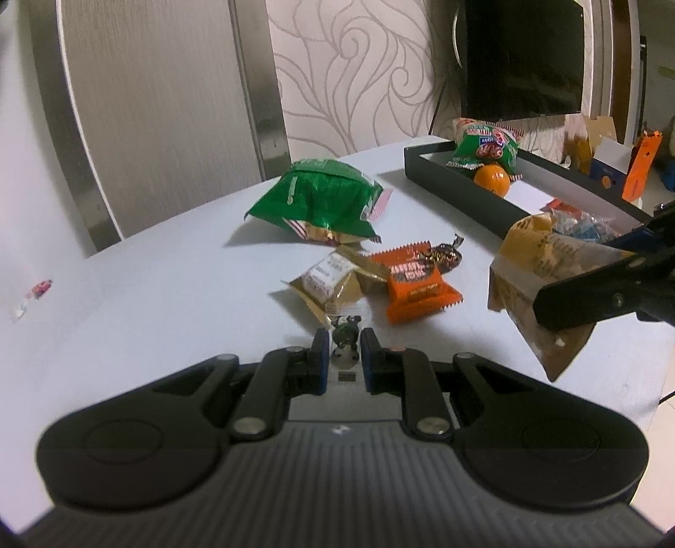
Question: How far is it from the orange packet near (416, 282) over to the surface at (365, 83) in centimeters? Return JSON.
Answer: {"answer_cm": 54.1}

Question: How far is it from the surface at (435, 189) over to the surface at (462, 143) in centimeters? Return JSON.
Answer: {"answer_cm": 7.0}

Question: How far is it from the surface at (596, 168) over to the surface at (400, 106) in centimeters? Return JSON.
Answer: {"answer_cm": 109.5}

